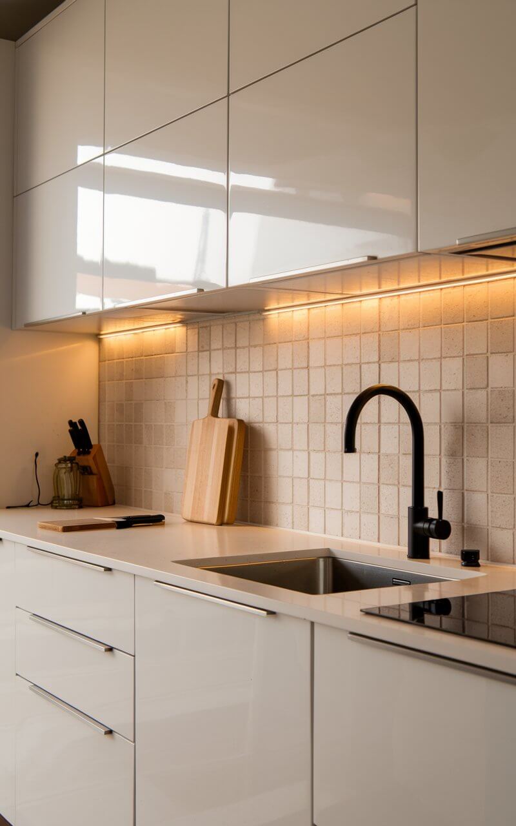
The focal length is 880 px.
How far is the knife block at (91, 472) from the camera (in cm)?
343.2
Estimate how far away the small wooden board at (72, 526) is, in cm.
269.8
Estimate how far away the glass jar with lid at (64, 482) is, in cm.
333.0
